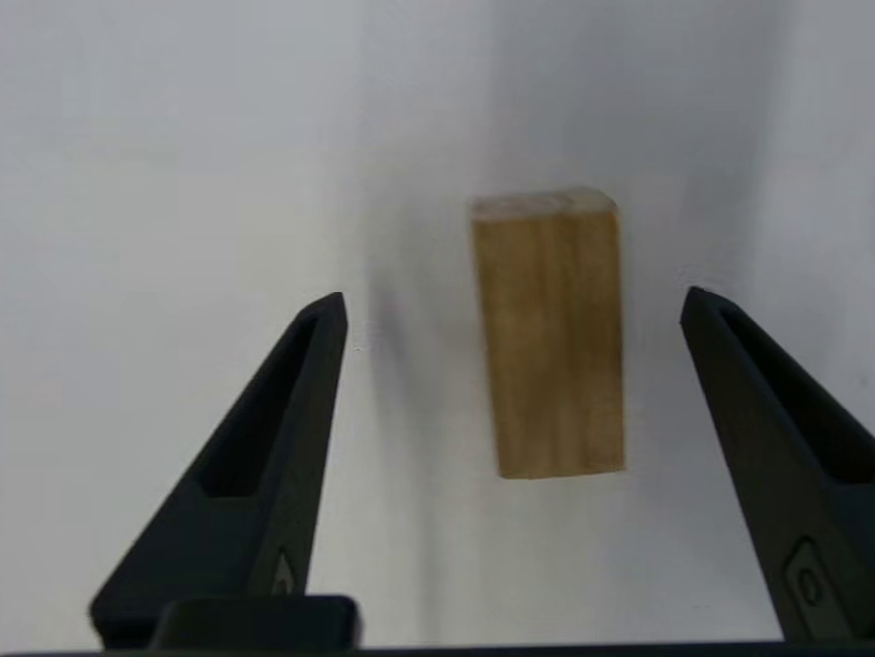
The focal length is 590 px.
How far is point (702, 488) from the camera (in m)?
0.162
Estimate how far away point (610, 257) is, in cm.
10.6
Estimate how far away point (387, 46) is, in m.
0.124
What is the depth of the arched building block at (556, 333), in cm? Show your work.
Real size ≈ 2.6 cm
Edges: (484, 341), (623, 327)
Size in the image = √((623 - 484)² + (341 - 327)²) = 140 px
Depth = focal length × real size / size in the image = 590 × 2.6 / 140 = 11.0 cm
